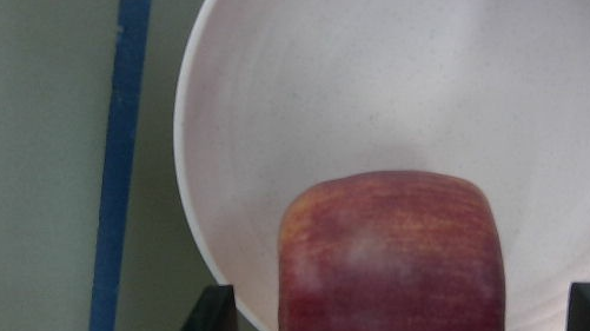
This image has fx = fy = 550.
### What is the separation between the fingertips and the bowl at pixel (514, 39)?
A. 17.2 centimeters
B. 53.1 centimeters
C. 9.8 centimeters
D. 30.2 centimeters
C. 9.8 centimeters

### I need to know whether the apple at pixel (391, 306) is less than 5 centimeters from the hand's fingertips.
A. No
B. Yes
B. Yes

